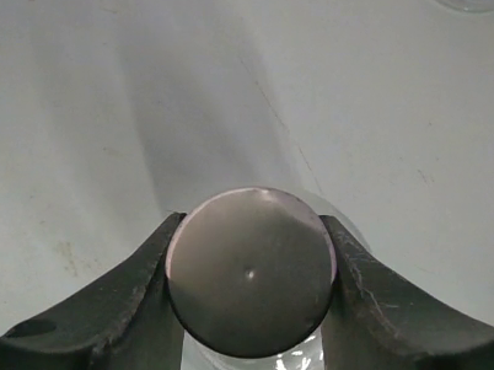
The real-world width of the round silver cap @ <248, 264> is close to 32 mm.
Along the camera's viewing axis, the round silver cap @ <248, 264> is 100 mm out.
